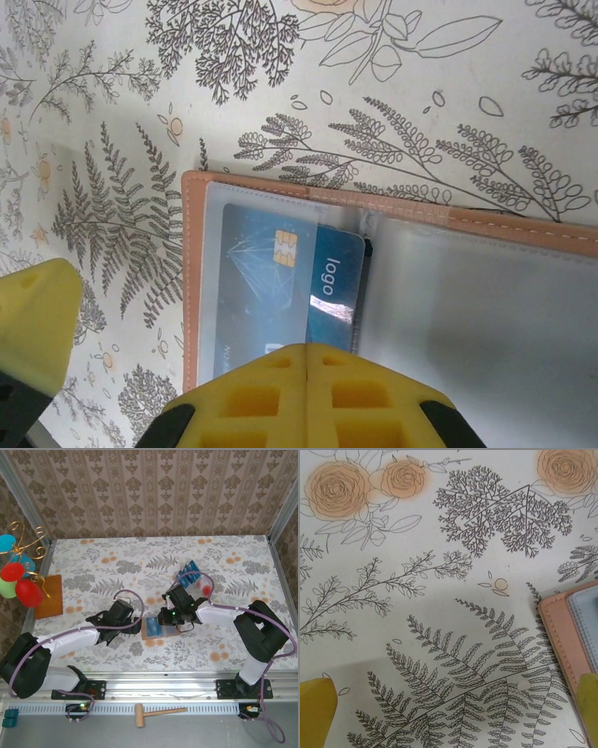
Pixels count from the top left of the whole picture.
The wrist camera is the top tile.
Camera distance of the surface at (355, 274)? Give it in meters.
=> 0.107 meters
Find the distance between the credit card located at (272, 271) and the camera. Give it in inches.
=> 4.9 inches
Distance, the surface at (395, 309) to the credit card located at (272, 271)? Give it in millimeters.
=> 42 millimeters
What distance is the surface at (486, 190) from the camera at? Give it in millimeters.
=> 94 millimeters
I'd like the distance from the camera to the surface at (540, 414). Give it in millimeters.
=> 93 millimeters
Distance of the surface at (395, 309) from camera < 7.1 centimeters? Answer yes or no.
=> No
